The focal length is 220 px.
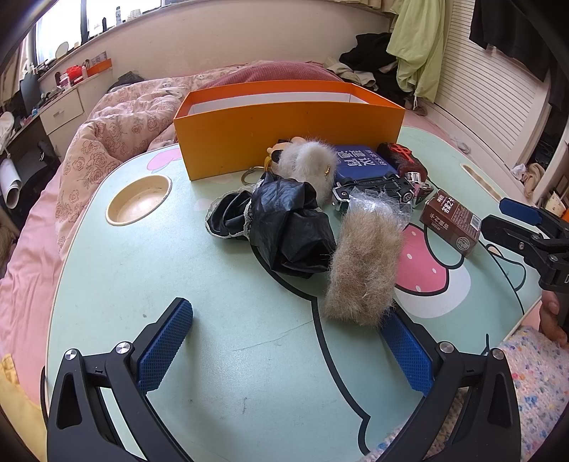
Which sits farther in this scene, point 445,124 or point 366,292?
point 445,124

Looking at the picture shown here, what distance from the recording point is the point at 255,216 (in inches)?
4.64

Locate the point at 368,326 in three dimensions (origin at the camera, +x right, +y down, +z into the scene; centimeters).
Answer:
(4.7, 4.9, 10.7)

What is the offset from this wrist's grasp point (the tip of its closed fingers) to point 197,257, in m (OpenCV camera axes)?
(-0.057, -0.022, 0.009)

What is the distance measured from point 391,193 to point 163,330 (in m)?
0.17

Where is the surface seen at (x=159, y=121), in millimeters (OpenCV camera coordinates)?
(-308, -291, 426)

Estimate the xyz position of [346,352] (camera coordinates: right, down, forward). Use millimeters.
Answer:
(33, 58, 99)

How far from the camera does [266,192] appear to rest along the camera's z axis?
116 millimetres

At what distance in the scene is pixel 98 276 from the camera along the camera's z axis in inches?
4.90

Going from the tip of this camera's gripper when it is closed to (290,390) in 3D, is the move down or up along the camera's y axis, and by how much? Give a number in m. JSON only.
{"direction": "down", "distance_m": 0.038}

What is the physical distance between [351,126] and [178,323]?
0.723ft

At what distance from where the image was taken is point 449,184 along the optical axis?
21.0cm

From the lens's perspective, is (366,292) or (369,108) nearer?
(366,292)

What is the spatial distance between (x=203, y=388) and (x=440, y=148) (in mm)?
439

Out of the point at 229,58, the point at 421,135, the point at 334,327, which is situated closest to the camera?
the point at 334,327

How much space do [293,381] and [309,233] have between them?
0.236 feet

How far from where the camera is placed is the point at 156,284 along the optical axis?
0.12m

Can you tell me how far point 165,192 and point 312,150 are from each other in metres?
0.14

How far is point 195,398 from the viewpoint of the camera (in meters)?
0.08

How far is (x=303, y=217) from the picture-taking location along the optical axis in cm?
9.7

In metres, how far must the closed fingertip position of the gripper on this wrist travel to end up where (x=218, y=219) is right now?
0.06

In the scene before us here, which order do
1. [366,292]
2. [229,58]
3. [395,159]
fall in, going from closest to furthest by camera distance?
[366,292] → [395,159] → [229,58]

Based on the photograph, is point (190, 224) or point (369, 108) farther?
point (369, 108)

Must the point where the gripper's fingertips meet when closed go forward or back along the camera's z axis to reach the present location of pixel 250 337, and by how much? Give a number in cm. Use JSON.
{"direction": "back", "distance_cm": 2.6}

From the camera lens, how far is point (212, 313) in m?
0.11

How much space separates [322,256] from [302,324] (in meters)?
0.04

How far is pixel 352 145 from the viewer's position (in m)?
0.21
